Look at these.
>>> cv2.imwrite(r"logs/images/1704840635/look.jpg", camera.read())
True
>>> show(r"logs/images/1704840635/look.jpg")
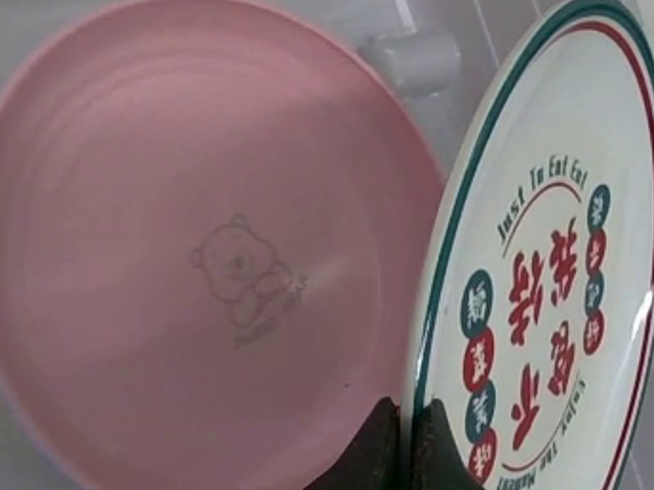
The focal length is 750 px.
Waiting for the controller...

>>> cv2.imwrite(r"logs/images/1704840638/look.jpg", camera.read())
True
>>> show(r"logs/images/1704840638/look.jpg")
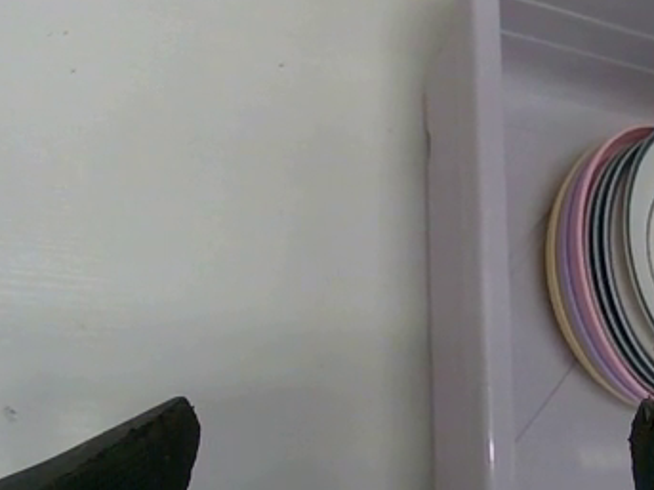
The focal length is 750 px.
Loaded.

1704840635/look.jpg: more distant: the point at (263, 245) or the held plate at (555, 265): the point at (263, 245)
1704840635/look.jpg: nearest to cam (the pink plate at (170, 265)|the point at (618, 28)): the point at (618, 28)
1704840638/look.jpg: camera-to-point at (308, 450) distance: 40.2 cm
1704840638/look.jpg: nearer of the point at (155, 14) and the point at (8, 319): the point at (8, 319)
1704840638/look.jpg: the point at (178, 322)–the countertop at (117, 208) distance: 6.4 cm
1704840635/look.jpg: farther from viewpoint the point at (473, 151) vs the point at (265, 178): the point at (265, 178)
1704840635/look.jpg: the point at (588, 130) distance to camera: 19.1 cm
